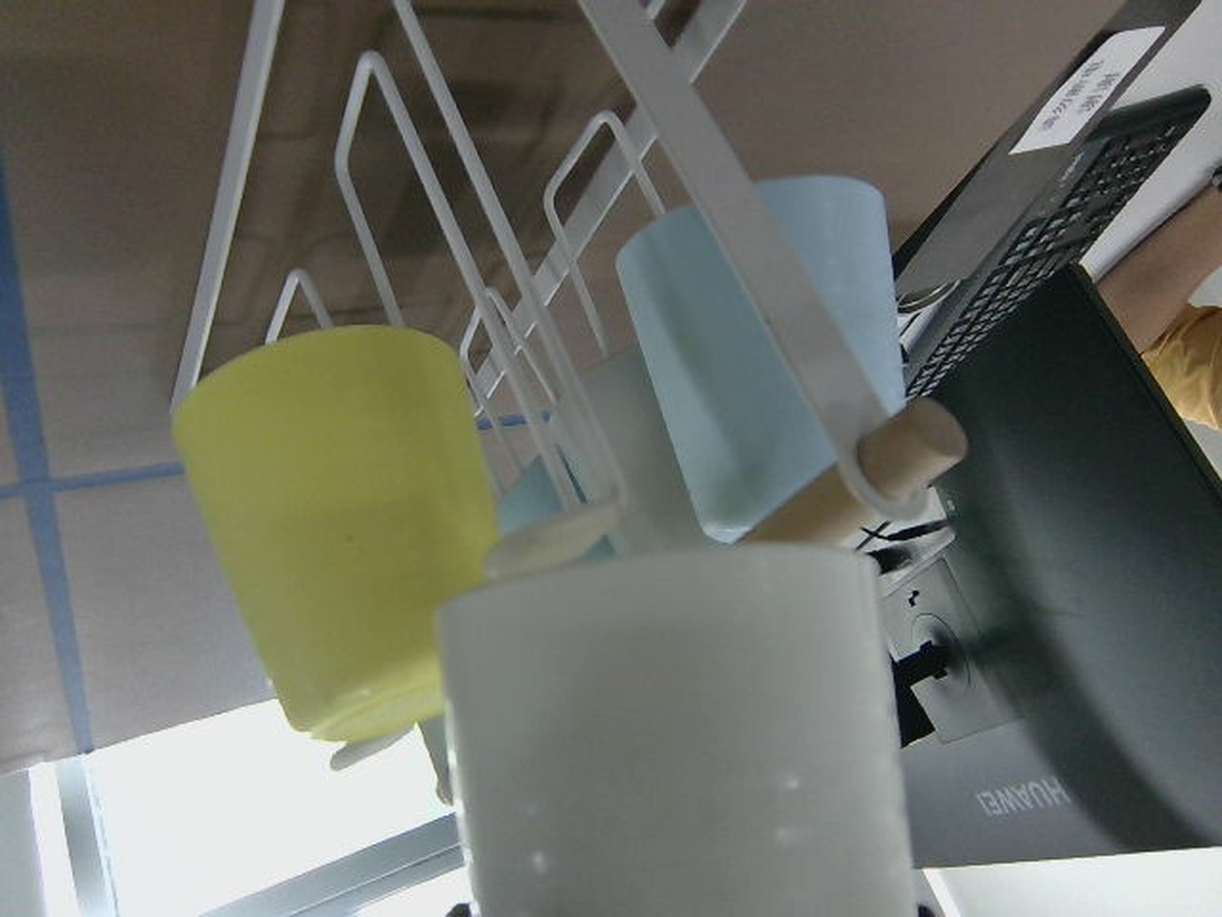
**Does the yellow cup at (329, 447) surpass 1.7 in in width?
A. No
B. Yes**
B

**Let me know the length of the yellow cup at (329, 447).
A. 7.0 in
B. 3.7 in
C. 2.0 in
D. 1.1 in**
B

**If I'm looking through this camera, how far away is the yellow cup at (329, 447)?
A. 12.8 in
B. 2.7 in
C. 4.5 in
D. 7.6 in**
D

